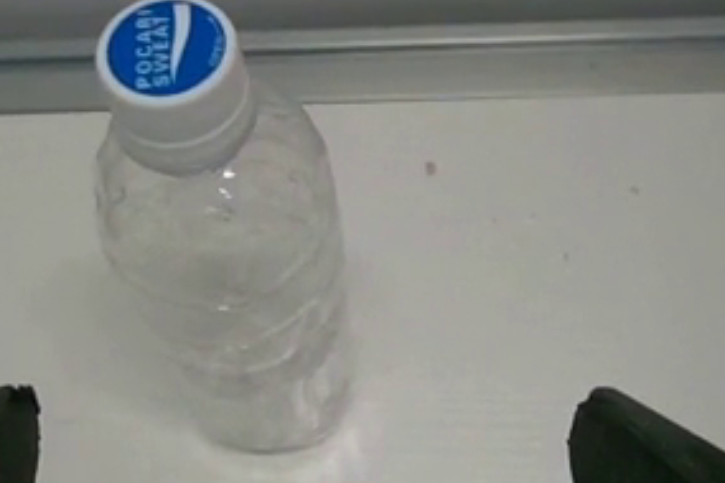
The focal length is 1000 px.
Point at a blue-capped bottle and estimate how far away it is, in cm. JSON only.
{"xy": [220, 232], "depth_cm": 23.3}
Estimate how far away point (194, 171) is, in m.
0.219
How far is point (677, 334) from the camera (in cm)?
38.5
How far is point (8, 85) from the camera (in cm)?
46.6
